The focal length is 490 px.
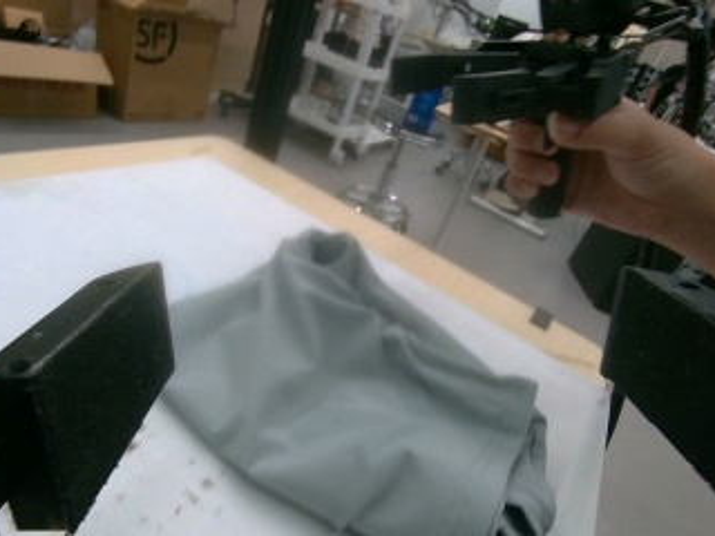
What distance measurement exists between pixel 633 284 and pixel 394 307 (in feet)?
0.804

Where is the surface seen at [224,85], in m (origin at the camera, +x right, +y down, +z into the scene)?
(-0.879, -1.202, 3.169)

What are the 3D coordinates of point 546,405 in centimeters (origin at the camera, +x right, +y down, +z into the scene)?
(14.8, 10.8, 38.5)

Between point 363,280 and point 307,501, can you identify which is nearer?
point 307,501

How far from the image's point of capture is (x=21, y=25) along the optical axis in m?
1.954

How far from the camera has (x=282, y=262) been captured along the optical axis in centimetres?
32.8

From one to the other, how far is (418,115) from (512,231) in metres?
1.307

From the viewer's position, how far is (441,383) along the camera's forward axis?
1.001 ft

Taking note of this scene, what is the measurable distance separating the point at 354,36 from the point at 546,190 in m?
3.069

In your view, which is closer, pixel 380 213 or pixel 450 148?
pixel 380 213

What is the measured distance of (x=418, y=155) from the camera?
11.766 ft

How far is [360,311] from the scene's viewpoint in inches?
12.42

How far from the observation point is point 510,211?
3050mm

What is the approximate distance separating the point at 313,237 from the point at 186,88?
2475mm

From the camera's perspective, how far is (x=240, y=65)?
10.474ft

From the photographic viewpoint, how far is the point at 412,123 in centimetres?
184.1

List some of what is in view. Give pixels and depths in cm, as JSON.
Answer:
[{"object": "crumpled grey cloth", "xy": [356, 391], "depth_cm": 30.6}]

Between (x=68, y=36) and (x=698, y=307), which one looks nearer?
(x=698, y=307)
